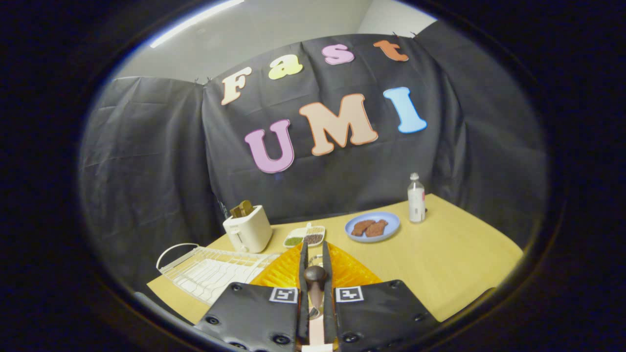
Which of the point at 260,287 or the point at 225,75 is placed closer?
the point at 260,287

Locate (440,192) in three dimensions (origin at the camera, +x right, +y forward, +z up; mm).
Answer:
(658, 666, -64)

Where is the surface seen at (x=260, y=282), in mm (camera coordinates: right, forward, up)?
(-34, 73, -69)

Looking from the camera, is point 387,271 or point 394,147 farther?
point 394,147

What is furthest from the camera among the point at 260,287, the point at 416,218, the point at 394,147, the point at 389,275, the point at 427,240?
the point at 394,147

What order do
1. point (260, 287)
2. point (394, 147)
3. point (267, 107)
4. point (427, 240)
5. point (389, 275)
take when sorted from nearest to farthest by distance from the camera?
point (260, 287), point (389, 275), point (427, 240), point (394, 147), point (267, 107)

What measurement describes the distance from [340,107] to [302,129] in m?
0.248

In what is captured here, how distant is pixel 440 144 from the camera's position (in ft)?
2.057

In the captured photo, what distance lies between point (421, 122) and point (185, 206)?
4.786 feet

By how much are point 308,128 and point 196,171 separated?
0.808 m

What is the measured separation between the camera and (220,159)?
943mm

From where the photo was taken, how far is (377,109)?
716mm

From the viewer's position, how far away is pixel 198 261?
0.428m

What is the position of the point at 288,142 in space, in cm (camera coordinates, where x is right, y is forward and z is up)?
(-15.8, 85.6, 25.4)

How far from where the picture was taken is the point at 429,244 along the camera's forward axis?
0.339m

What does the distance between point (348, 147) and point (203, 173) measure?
3.160 ft

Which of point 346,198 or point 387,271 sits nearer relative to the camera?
point 387,271

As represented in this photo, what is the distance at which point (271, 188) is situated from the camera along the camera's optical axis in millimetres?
926

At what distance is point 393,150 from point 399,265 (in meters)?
0.626

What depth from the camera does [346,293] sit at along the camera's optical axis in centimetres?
6.0

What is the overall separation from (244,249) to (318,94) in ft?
3.045

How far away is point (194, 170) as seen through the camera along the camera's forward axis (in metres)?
0.847

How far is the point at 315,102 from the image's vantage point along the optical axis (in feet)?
2.558
